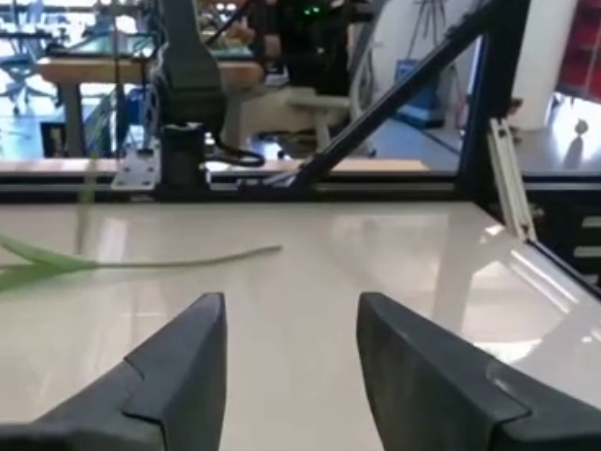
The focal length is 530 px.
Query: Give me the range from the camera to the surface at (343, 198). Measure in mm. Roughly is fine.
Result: 672
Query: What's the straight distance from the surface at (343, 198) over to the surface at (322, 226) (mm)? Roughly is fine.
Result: 86
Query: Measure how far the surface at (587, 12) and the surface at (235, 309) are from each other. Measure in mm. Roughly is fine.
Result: 4998
